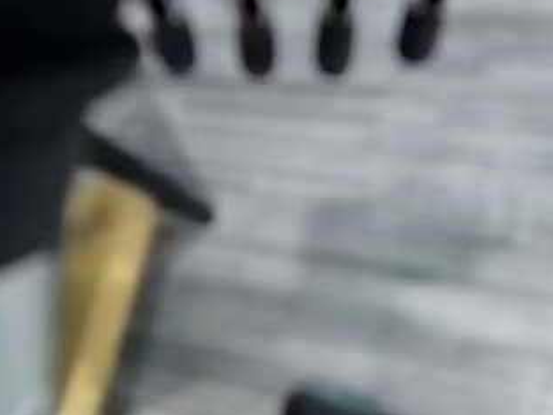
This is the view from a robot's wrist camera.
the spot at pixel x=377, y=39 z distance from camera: 72.1 centimeters.
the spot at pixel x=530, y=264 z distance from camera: 59.4 centimeters.
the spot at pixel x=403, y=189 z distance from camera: 65.8 centimeters.
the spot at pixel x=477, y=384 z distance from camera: 58.2 centimeters.
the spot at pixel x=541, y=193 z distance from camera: 60.8 centimeters.
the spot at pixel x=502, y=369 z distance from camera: 57.8 centimeters.
